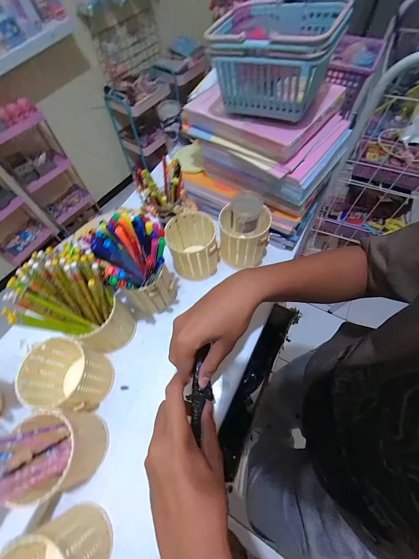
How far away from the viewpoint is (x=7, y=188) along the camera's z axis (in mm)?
1214

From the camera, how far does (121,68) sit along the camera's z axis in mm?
1462

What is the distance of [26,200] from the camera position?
54.40 inches

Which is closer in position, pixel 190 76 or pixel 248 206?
pixel 248 206

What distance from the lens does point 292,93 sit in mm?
332

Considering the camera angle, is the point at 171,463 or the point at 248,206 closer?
the point at 171,463

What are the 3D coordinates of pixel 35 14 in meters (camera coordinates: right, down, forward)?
(-0.732, -1.114, 1.003)

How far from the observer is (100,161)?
1.706 m

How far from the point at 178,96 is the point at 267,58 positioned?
1733 mm

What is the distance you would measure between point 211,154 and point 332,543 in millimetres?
793

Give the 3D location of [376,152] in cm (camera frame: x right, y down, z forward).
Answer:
(54.9, -41.7, 80.5)

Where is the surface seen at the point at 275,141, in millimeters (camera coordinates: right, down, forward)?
(95, -199, 351)

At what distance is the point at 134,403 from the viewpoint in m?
0.373

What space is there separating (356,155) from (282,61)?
635 millimetres

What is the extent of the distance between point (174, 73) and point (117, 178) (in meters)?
0.807

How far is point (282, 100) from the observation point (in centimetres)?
33.7

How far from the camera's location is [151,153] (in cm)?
176.1

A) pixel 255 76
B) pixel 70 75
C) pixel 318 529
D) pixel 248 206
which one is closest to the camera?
pixel 255 76

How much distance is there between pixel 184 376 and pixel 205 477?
91mm

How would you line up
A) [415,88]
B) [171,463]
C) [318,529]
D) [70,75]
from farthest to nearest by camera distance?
[70,75] → [415,88] → [318,529] → [171,463]

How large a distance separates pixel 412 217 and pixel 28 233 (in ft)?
6.346

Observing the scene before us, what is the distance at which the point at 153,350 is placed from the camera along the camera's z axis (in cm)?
41.3

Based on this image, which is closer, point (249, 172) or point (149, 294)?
point (149, 294)
